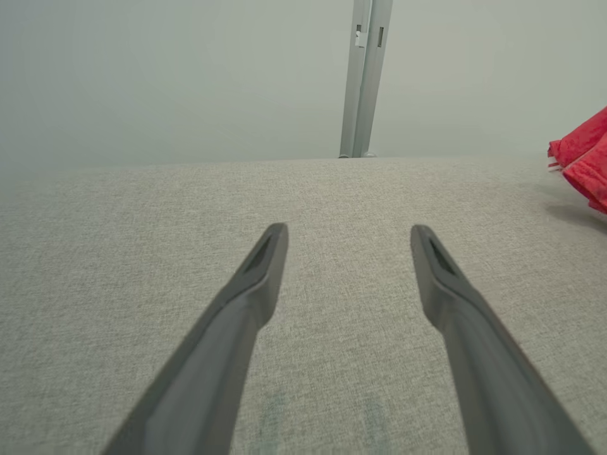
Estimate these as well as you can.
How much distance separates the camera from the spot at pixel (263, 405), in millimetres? around 153mm
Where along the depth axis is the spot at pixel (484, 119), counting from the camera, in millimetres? around 712mm
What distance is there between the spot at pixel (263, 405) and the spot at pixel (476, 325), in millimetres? around 123mm
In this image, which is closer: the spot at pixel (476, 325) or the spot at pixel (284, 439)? the spot at pixel (476, 325)
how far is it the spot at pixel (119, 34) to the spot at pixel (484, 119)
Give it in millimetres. around 778mm
